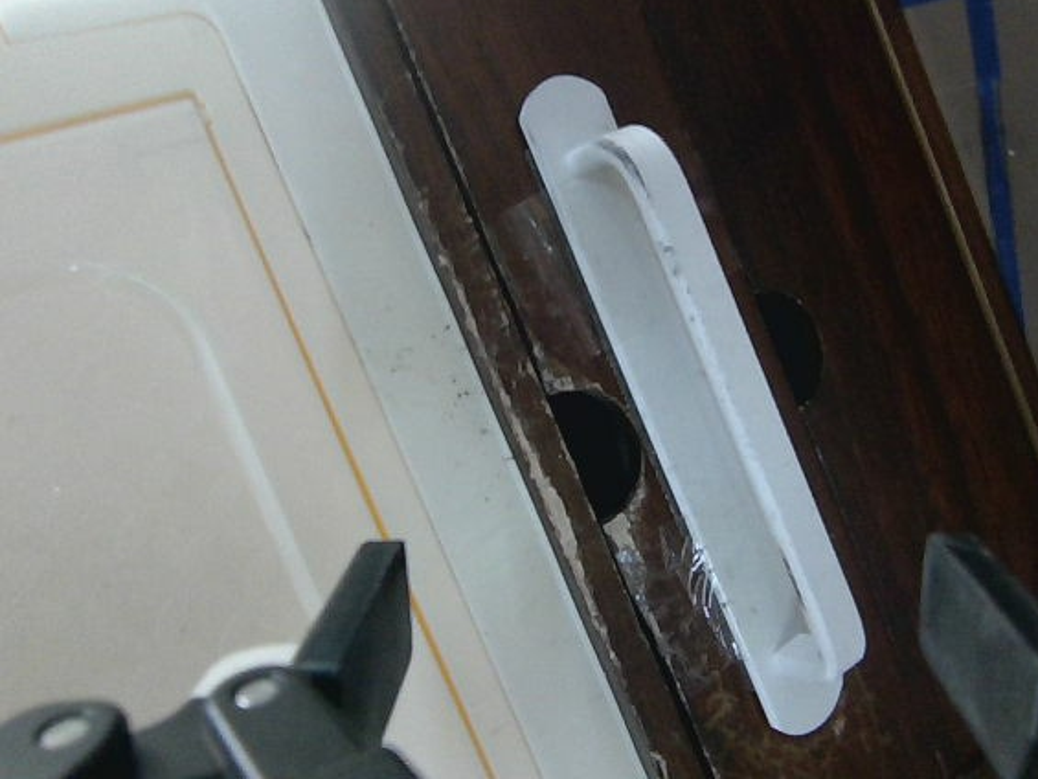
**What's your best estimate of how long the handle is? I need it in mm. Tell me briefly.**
Based on the photo, the length of the handle is estimated at 206 millimetres.

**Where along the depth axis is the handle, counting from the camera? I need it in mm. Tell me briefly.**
Seen from the camera, the handle lies at a depth of 241 millimetres.

